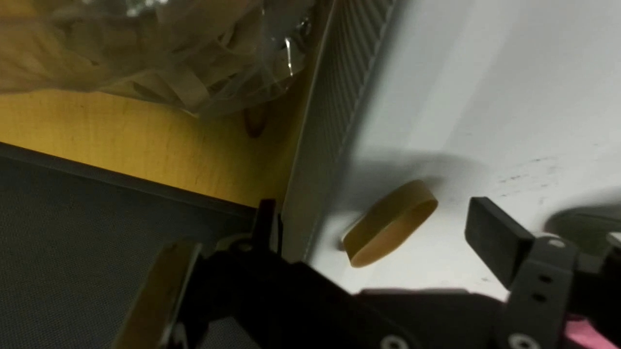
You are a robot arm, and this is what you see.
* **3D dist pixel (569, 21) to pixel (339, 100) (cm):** 9.8
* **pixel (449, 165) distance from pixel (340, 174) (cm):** 4.9
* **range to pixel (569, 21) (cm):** 12.0
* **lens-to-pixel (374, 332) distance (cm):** 7.4
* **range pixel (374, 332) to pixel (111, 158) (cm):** 38.1
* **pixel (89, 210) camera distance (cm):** 36.9
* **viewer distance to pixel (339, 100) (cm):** 18.4
